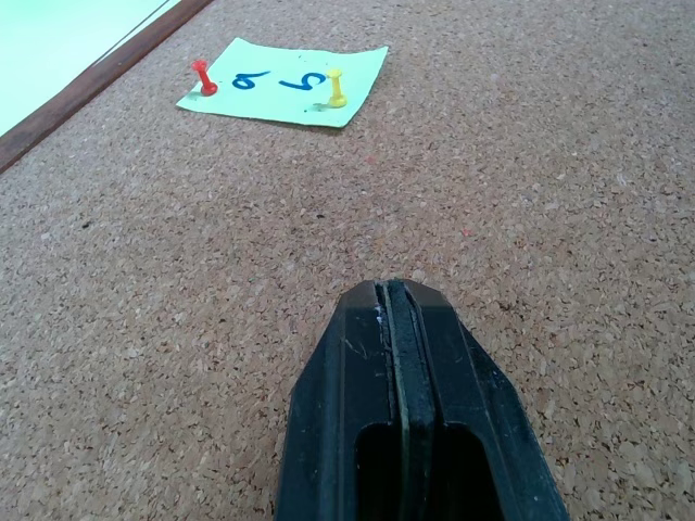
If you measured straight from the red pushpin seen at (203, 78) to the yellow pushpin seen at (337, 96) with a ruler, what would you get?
5.9 centimeters
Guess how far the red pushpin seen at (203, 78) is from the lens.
18.0 centimeters
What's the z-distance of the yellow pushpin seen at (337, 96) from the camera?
17.0 centimeters
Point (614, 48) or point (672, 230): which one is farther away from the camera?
point (614, 48)
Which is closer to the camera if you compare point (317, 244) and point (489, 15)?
point (317, 244)
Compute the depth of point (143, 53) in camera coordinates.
21.9 centimeters
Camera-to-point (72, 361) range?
11.1 centimeters
